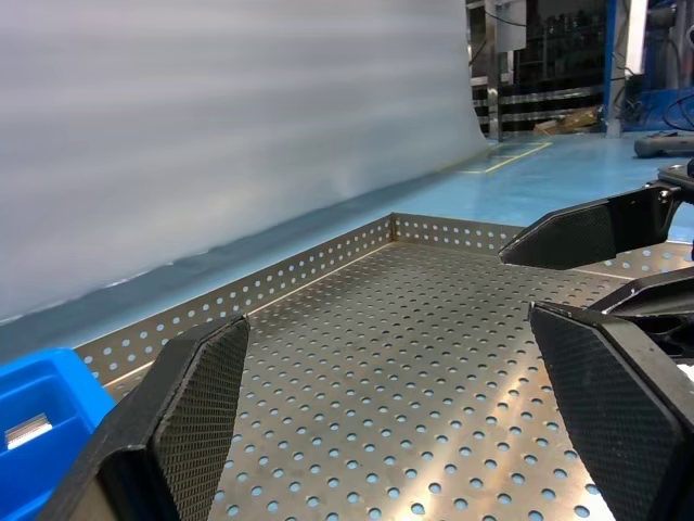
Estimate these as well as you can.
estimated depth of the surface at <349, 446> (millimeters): 259
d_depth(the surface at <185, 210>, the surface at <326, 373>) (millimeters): 303
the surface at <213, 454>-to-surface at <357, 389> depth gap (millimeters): 229
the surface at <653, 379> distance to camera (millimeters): 65
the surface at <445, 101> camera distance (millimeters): 1057
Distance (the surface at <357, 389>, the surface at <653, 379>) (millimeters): 256
